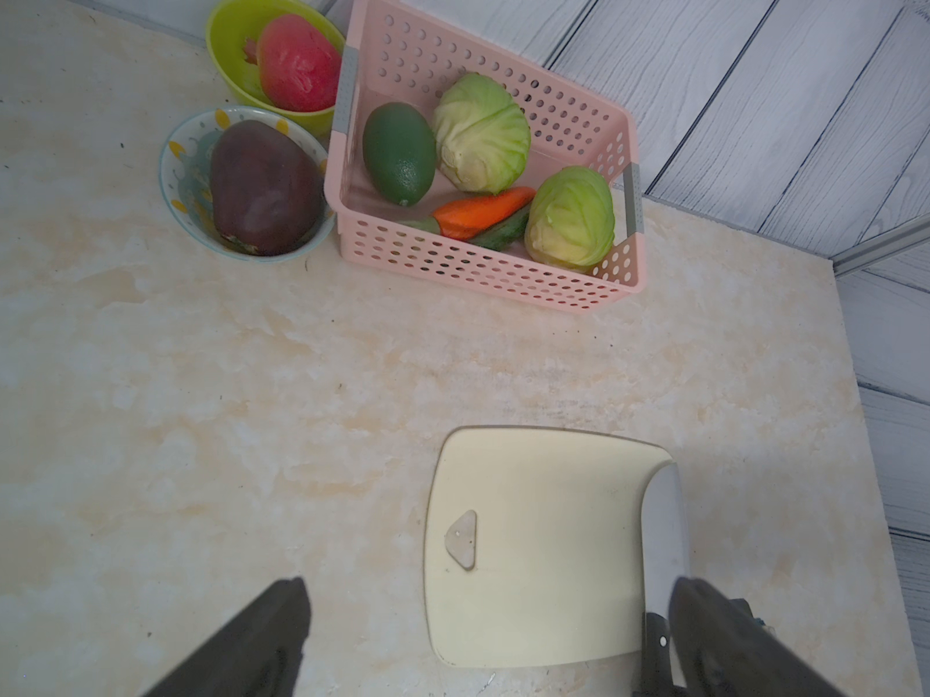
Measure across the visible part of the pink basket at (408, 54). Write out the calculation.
Real span ≈ 21.9 cm
Opposite edges: (466, 287), (519, 57)
Apparent span = sqrt((519 - 466)^2 + (287 - 57)^2) = 236 px
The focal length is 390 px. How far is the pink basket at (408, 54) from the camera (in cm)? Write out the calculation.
Depth = focal length * real span / apparent span = 390 * 21.9 / 236 = 36.2 cm
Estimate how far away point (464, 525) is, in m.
0.343
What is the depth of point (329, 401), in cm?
32.6
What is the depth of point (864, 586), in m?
0.523
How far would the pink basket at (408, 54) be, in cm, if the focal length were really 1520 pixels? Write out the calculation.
Depth = focal length * real span / apparent span = 1520 * 21.9 / 236 = 141.1 cm
